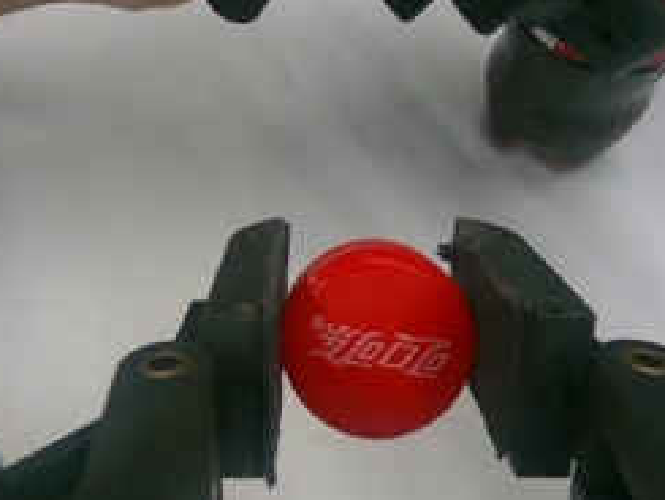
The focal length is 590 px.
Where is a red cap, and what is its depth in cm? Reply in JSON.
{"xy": [375, 319], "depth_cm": 8.7}
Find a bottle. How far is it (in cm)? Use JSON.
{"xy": [563, 107], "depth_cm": 20.7}
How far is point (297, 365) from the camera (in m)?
0.089
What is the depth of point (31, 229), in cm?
26.1
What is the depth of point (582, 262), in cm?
23.5
